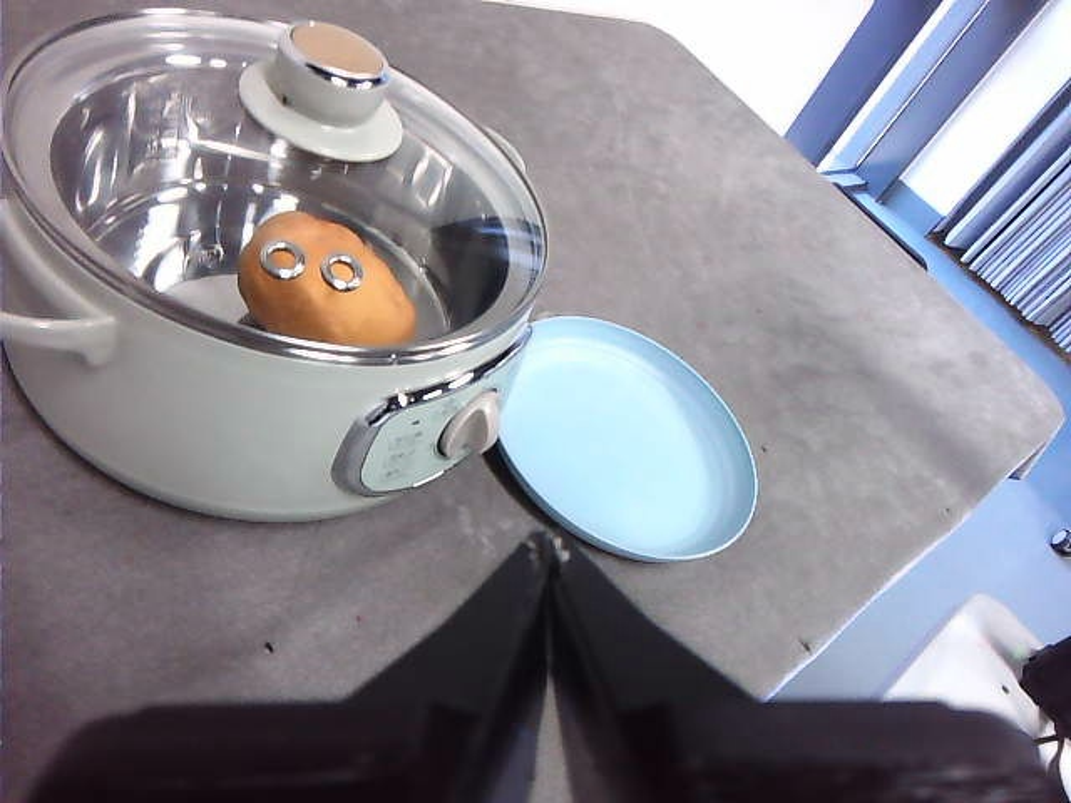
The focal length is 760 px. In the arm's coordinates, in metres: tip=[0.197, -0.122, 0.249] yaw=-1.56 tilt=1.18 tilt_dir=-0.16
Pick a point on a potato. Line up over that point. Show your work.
Potato: at (322, 281)
Spot straight below the gripper: below the picture
Gap right in the picture ≈ -0.061 m
Gap up in the picture ≈ 0.217 m
Picture right, in the arm's axes = (cos(yaw), sin(yaw)) = (cos(-1.56), sin(-1.56)) = (0.011, -1.000)
Picture up, in the arm's axes = (-sin(yaw), cos(yaw)) = (1.000, 0.011)
Move = gap right · picture right + gap up · picture up = -0.061 · (0.011, -1.000) + 0.217 · (1.000, 0.011) = (0.216, 0.063) m
Goal = tip + move = (0.197, -0.122) + (0.216, 0.063) = (0.413, -0.059) m
Length of the move = √(0.216² + 0.063²) = 0.225 m
Lined up before moving (within 0.02 m)? 0.225 ≥ 0.02, so no
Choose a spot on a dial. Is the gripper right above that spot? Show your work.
Dial: at (471, 429)
Spot straight below the gripper: below the picture
Gap right in the picture ≈ 0.022 m
Gap up in the picture ≈ 0.171 m
Picture right, in the arm's axes = (cos(yaw), sin(yaw)) = (cos(-1.56), sin(-1.56)) = (0.011, -1.000)
Picture up, in the arm's axes = (-sin(yaw), cos(yaw)) = (1.000, 0.011)
Move = gap right · picture right + gap up · picture up = 0.022 · (0.011, -1.000) + 0.171 · (1.000, 0.011) = (0.171, -0.020) m
Goal = tip + move = (0.197, -0.122) + (0.171, -0.020) = (0.368, -0.142) m
Length of the move = √(0.171² + (-0.020)²) = 0.172 m
Lined up (within 0.02 m)? 0.172 ≥ 0.02, so no
